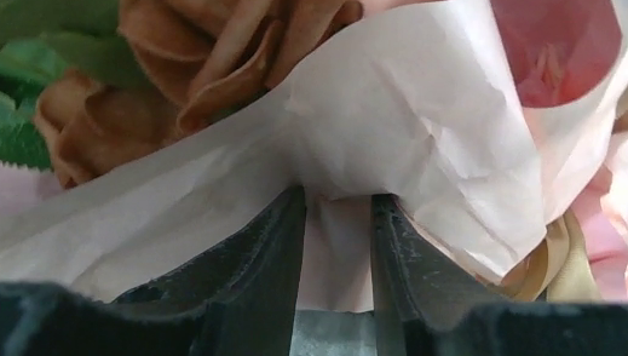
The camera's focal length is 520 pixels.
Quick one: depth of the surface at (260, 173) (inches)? Approximately 4.9 inches
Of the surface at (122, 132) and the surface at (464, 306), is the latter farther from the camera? No
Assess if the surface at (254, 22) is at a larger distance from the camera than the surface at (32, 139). No
